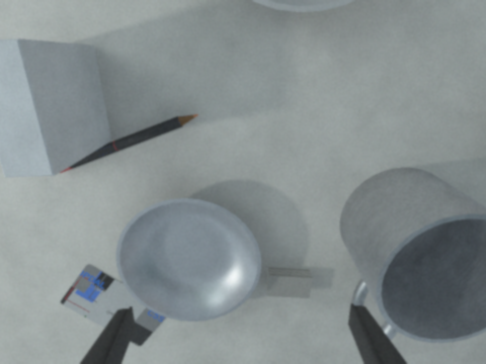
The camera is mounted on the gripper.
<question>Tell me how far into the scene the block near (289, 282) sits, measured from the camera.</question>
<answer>Roughly 10.8 in.</answer>
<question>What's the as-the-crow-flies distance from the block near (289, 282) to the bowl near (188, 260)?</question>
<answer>Roughly 3.4 in.</answer>
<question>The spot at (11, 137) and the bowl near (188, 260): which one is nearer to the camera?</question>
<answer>The spot at (11, 137).</answer>
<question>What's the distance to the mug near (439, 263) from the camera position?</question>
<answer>Roughly 10.3 in.</answer>
